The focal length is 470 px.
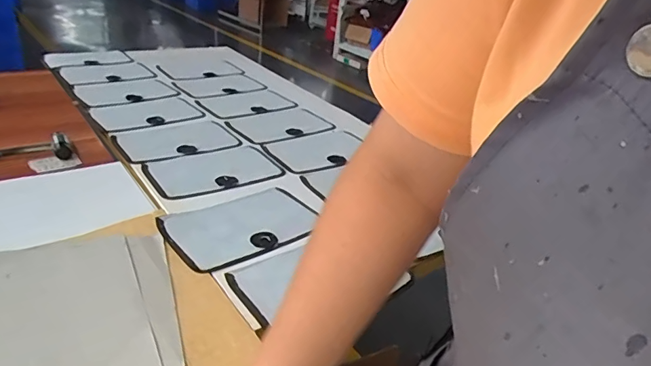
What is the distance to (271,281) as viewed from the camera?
59.1cm

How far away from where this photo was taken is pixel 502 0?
20.0cm

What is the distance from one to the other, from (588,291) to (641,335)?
1.7 cm

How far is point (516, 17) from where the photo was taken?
18.6cm

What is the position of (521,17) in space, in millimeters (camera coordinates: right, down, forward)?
(77, -65, 185)

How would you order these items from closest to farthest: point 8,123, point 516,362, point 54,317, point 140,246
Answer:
point 516,362 → point 54,317 → point 140,246 → point 8,123

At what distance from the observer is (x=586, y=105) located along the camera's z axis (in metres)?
0.157

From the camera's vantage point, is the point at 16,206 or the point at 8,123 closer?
the point at 16,206

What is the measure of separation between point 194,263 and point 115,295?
0.318 ft

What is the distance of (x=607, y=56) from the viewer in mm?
150

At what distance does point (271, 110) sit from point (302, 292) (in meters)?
0.831

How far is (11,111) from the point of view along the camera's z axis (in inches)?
35.94

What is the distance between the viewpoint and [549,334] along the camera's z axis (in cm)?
14.7

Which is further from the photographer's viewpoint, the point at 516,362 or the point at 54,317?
the point at 54,317

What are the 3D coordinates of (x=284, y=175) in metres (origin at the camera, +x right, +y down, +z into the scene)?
(-0.072, -0.014, 0.826)

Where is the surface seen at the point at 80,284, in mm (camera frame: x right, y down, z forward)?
(-284, 118, 546)

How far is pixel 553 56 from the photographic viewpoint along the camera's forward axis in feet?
0.591

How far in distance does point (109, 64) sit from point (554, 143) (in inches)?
52.48

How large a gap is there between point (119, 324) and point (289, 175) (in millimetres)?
396

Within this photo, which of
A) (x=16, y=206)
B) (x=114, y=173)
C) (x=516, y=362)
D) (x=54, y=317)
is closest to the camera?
(x=516, y=362)

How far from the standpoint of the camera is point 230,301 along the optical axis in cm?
54.5

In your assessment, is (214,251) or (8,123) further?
(8,123)

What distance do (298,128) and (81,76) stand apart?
588 millimetres
